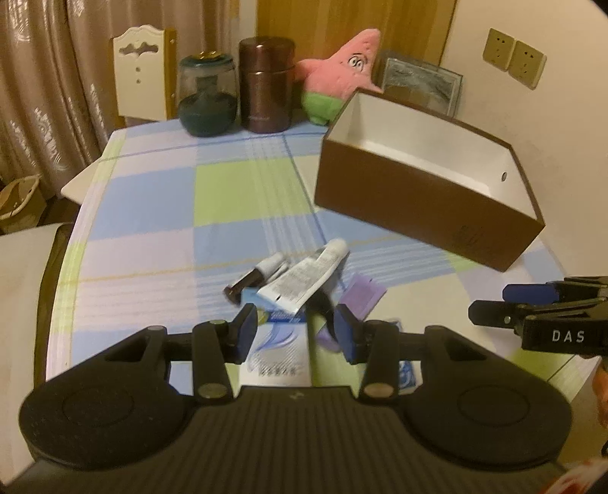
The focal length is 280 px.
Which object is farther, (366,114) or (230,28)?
(230,28)

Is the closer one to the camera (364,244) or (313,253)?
(313,253)

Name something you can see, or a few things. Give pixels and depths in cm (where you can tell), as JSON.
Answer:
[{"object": "brown canister", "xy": [265, 84], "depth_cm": 47.5}, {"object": "dark glass jar", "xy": [208, 102]}, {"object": "pink star plush", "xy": [342, 76], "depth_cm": 48.8}, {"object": "white tube", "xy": [304, 277], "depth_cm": 30.4}, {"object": "purple pack", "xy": [362, 295], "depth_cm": 32.1}, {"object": "framed mirror", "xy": [417, 82]}]

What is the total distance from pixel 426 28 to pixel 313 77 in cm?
35.8

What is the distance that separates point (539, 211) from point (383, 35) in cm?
51.6

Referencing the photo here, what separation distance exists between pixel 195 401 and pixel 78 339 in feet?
1.03

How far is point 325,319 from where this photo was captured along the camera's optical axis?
0.29 metres

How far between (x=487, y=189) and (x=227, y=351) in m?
0.61

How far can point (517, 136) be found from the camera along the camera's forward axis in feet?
1.47

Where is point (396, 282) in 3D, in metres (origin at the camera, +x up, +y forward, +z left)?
(-0.054, 0.350, -0.130)

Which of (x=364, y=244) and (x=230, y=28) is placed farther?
(x=230, y=28)

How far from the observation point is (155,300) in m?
0.30

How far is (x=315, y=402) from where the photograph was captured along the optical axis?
0.06 meters

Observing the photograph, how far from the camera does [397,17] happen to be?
18.98 inches

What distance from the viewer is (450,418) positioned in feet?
0.15

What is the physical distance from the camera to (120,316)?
0.921ft

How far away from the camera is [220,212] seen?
402 millimetres

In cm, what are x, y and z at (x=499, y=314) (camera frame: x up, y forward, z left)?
(-5.0, 15.3, -13.9)
